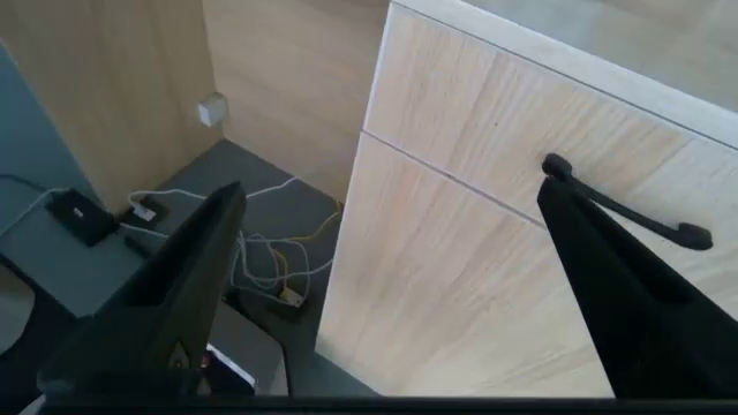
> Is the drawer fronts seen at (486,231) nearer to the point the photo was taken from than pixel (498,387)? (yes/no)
Yes.
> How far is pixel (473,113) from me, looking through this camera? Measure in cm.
31.7 centimetres.
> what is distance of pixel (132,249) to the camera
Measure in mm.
1171 millimetres.
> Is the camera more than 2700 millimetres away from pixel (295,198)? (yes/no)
No.
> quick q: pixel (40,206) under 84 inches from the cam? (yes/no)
Yes.
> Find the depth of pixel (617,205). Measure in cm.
30.0 centimetres.
